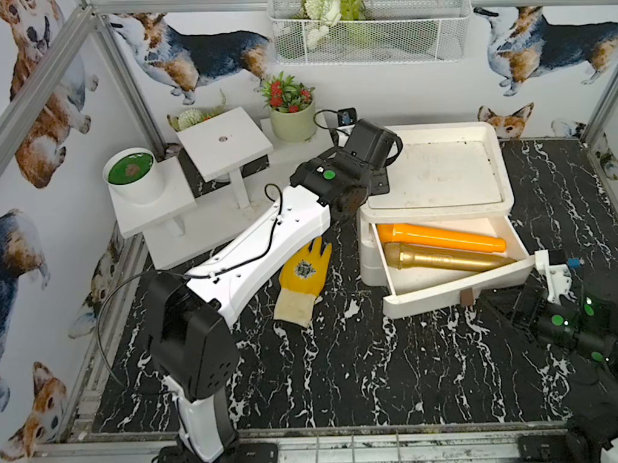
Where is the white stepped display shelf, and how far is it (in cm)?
(170, 225), 100.5 cm
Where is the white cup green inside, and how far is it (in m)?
(135, 173), 0.869 m
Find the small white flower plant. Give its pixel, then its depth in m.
(188, 117), 1.069 m
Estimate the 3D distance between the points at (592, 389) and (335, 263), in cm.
55.2
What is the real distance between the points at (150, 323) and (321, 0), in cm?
62.9
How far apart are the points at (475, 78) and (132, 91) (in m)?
0.842
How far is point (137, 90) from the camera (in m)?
1.110
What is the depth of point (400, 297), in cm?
72.3
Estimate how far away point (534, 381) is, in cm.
84.5
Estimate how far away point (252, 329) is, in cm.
91.0
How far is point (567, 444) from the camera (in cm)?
69.1
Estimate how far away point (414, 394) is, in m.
0.828
